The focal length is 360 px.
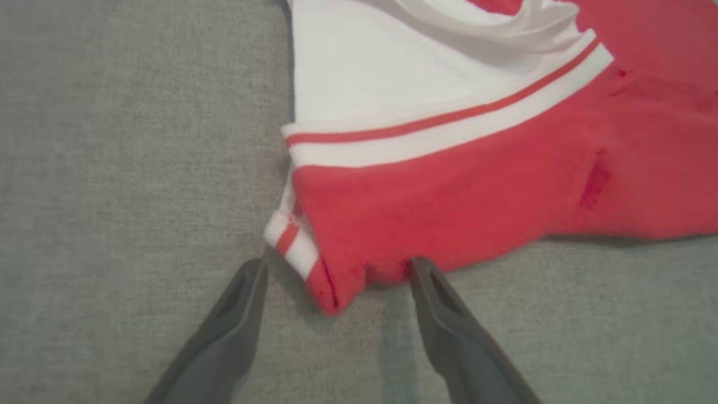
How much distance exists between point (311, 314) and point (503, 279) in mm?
70

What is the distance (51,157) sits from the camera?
0.329ft

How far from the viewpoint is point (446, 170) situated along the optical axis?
0.127 meters

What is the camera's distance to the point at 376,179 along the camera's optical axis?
0.118 metres

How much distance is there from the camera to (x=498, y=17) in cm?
16.2

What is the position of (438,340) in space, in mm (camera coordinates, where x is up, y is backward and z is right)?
(-31, -79, 18)

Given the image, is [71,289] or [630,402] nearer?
[71,289]

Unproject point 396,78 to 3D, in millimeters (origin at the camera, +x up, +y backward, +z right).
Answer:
(48, -146, 14)

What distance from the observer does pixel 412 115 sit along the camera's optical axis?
137 mm

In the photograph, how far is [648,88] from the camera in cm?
19.1

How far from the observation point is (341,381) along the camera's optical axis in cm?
9.7

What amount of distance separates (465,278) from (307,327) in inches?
2.26

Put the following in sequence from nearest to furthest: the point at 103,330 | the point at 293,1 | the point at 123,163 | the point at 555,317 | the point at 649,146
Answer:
the point at 103,330 → the point at 123,163 → the point at 555,317 → the point at 293,1 → the point at 649,146

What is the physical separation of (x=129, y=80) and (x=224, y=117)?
0.109 feet

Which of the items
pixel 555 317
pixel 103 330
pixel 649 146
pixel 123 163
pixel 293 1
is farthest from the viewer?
pixel 649 146

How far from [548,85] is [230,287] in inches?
5.95

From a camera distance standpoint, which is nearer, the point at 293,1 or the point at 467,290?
the point at 467,290

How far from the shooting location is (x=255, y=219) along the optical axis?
0.110 meters

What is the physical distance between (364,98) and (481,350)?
0.100m

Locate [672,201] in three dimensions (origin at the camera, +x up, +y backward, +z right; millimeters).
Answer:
(0, -166, 144)

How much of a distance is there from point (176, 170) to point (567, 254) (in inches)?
5.73

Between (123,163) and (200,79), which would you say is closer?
(123,163)

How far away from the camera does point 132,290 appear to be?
0.091 m
